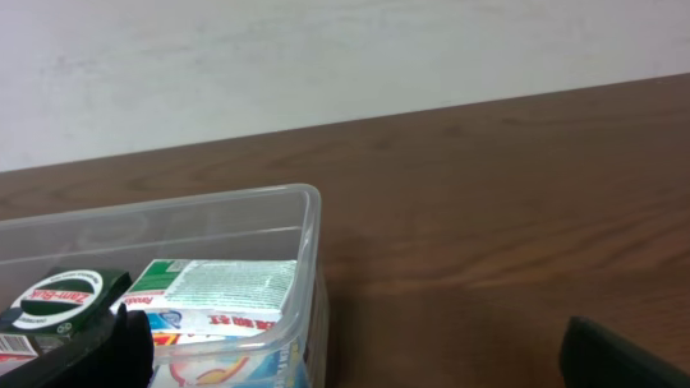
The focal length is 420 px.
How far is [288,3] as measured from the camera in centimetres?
51.7

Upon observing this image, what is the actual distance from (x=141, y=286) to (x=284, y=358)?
0.388 feet

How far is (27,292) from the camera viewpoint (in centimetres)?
29.3

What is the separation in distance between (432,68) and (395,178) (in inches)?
7.39

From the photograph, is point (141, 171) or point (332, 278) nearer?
point (332, 278)

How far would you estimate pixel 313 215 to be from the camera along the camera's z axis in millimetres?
258

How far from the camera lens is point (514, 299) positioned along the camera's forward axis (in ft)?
0.96

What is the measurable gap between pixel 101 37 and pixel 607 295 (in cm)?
63.6

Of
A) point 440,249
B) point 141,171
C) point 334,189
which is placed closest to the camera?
point 440,249

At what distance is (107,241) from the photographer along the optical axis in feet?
1.03

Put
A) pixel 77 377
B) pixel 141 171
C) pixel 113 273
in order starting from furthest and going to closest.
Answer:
pixel 141 171, pixel 113 273, pixel 77 377

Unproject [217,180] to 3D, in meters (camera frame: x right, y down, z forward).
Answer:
(-0.159, -0.017, 0.524)

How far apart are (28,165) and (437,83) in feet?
2.13

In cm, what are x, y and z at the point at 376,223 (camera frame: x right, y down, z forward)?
(3.0, 2.9, 39.6)

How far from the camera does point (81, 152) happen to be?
0.65 meters

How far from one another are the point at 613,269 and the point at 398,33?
0.38m

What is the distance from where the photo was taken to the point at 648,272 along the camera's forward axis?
291mm

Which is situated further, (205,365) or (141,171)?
(141,171)

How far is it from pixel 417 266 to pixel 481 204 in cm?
10.3

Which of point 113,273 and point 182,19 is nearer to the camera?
point 113,273

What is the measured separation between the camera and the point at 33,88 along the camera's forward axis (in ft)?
1.96

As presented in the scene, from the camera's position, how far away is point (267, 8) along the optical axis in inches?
20.50

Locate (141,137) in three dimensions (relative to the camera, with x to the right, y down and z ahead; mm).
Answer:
(-307, -86, 631)
